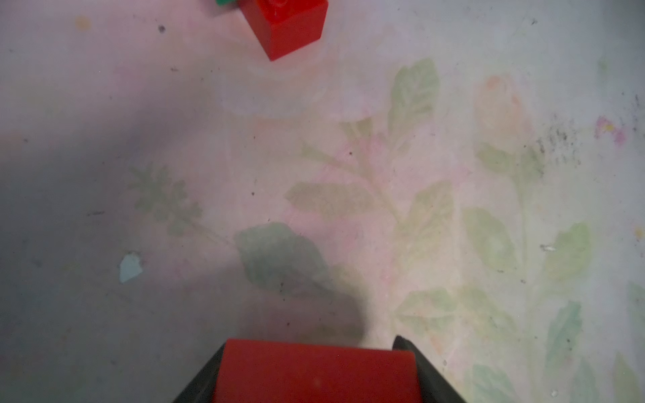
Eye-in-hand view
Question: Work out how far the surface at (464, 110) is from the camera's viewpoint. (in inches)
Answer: ~5.2 inches

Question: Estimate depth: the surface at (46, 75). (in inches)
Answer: ~3.7 inches

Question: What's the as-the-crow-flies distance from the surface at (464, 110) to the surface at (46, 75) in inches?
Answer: ~7.9 inches

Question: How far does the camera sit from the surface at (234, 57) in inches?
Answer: ~4.3 inches

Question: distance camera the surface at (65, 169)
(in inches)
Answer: ~3.6 inches

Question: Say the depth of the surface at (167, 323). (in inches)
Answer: ~3.7 inches

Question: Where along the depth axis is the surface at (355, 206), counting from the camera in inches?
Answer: ~4.5 inches

